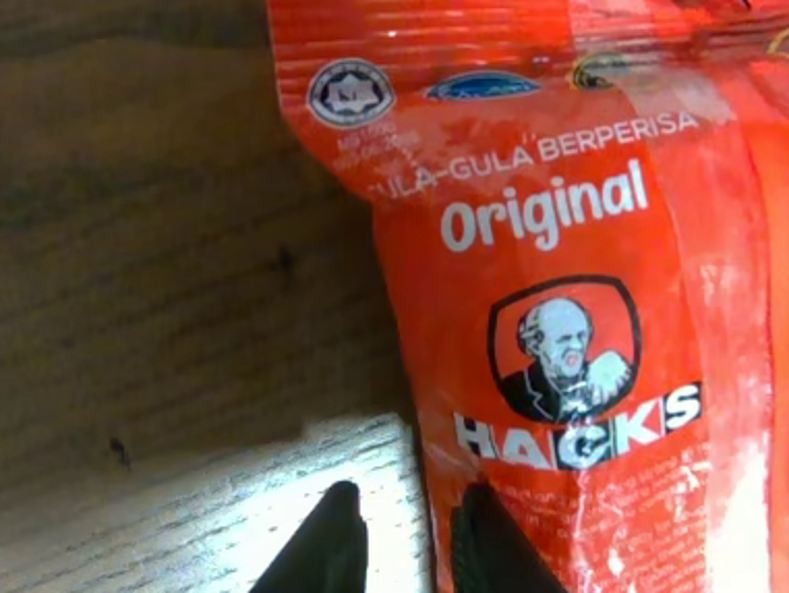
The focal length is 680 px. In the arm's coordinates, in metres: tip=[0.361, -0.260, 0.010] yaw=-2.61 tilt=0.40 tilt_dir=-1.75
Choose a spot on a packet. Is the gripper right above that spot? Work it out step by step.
Packet: pixel (661, 113)
Spot straight below the gripper: (367, 464)
Gap right in the picture ≈ 0.025 m
Gap up in the picture ≈ 0.056 m
Picture right, in the arm's axes = (cos(yaw), sin(yaw)) = (cos(-2.61), sin(-2.61)) = (-0.862, -0.507)
Picture up, in the arm's axes = (-sin(yaw), cos(yaw)) = (0.507, -0.862)
Move = gap right × picture right + gap up × picture up = 0.025 × (-0.862, -0.507) + 0.056 × (0.507, -0.862) = (0.007, -0.061) m
Goal = tip + move = (0.361, -0.260) + (0.007, -0.061) = (0.368, -0.321) m
Distance to move = √(0.007² + (-0.061)²) = 0.061 m
Lined up (within 0.02 m)? 0.061 ≥ 0.02, so no
